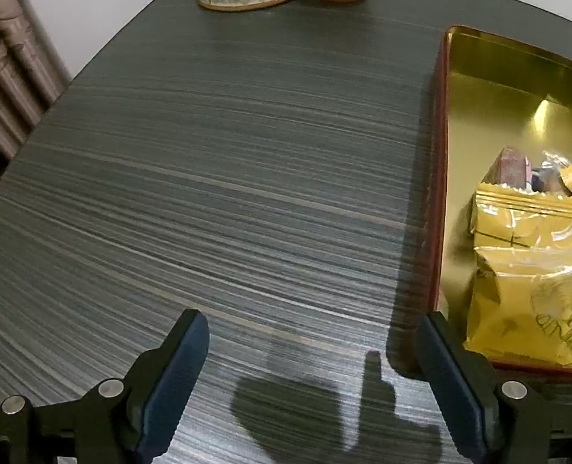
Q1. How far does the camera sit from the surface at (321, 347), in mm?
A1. 170 millimetres.

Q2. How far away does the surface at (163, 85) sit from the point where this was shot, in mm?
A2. 275 millimetres.

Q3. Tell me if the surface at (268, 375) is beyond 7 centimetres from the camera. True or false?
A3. True.

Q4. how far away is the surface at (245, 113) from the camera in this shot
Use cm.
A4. 24.9 centimetres.

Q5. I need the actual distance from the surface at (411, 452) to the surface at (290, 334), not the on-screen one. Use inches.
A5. 3.3 inches.

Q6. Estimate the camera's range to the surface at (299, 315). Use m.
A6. 0.179 metres.

